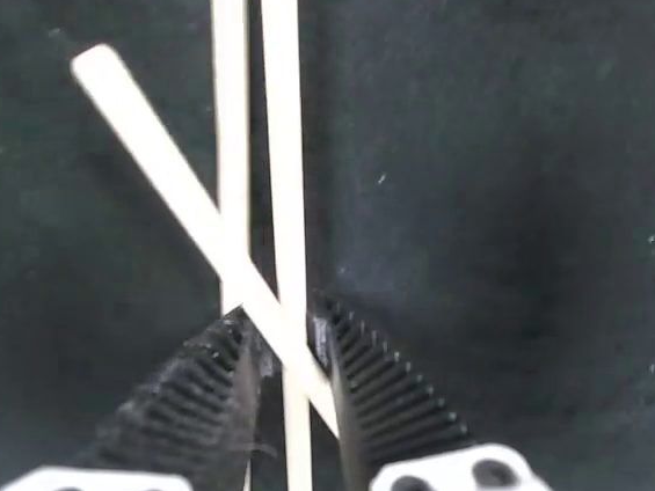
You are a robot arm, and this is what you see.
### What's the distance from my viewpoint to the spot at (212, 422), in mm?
91 mm

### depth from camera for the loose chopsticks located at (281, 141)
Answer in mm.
109 mm

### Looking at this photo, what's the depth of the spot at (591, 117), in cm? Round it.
11 cm

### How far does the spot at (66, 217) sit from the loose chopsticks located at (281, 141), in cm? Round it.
5 cm

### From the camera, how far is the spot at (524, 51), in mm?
109 mm

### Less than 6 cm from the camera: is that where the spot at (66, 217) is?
no

